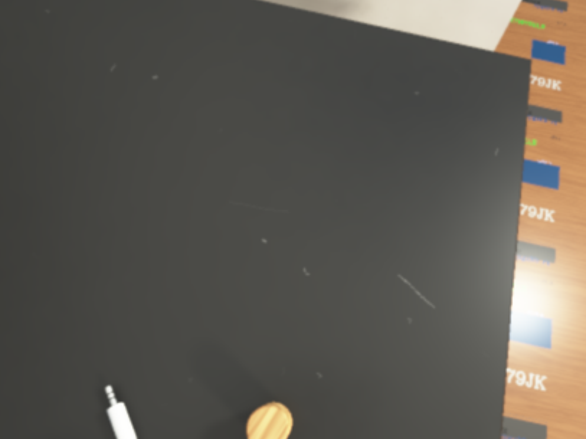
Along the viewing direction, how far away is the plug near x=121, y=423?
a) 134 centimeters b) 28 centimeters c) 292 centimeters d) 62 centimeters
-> b
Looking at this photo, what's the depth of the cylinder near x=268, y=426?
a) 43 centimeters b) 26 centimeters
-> b
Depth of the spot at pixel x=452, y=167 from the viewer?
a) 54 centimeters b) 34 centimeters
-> b
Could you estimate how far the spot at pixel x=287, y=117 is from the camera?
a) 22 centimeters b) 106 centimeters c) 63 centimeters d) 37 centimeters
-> d
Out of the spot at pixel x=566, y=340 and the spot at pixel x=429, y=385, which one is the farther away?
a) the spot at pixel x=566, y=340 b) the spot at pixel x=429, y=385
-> a
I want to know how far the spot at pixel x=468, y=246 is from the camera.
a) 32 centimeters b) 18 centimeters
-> a
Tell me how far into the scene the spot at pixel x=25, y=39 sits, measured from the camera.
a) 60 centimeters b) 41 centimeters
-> b
